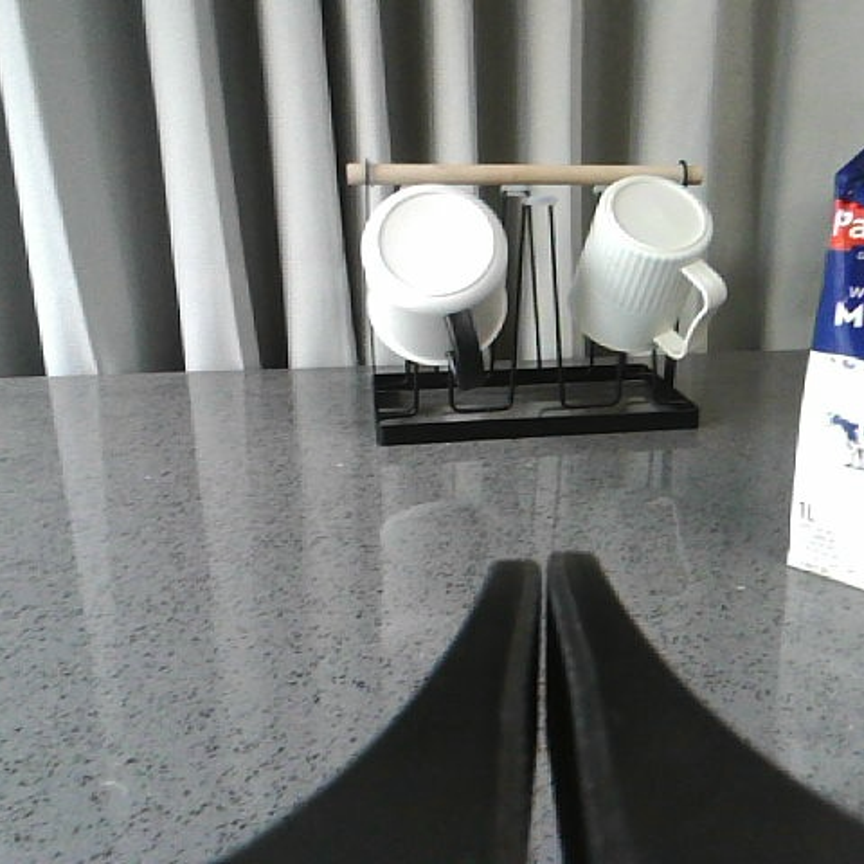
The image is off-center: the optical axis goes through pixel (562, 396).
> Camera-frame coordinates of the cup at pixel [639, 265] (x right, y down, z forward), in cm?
(4.9, -8.2, 55.8)
